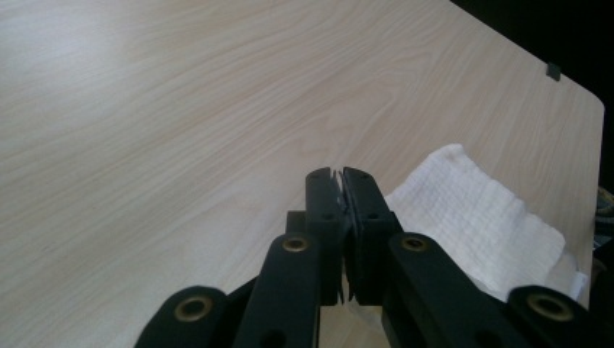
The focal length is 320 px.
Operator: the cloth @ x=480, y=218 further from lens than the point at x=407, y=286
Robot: yes
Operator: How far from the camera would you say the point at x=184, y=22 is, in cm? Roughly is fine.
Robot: I'd estimate 30 centimeters.
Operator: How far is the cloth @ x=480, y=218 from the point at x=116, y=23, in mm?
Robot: I get 351 millimeters.
